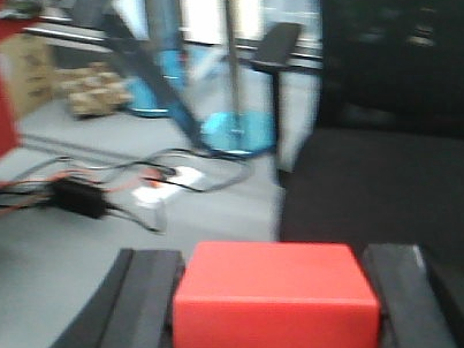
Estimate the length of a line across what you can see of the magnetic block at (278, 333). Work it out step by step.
Actual size: about 3.1 cm
Edge pixels: (174, 333), (377, 333)
Size in the image = 377 - 174 = 203 px
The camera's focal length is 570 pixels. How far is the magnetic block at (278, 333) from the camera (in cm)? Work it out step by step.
Depth = focal length * actual size / size in the image = 570 * 3.1 / 203 = 8.7 cm
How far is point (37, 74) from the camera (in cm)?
233.7
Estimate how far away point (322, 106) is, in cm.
132.5
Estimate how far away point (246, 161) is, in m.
2.028
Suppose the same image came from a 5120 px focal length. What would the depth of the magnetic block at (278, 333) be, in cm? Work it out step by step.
Depth = focal length * actual size / size in the image = 5120 * 3.1 / 203 = 78.2 cm
